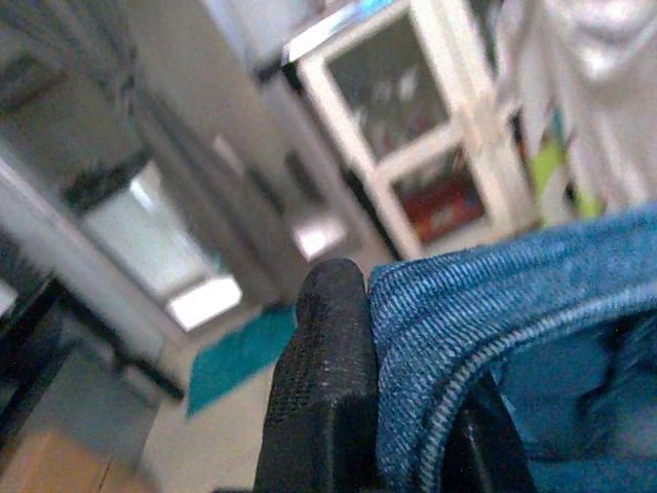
camera depth of point 537,92 (centimetres) = 58
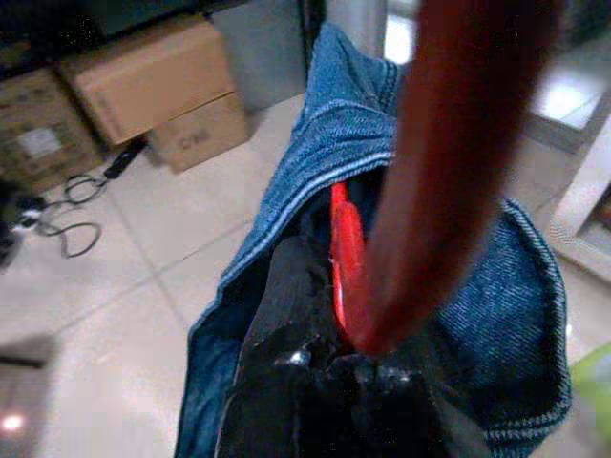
camera depth of point 342,58 (centimetres) = 17
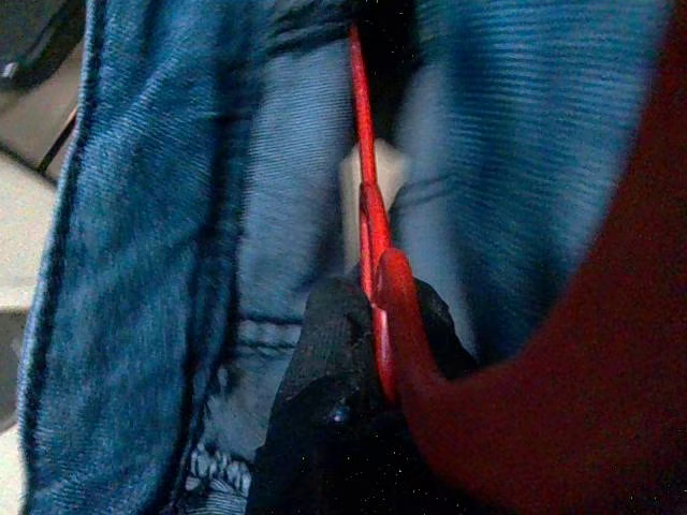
camera depth of point 612,215 (centimetres) = 7
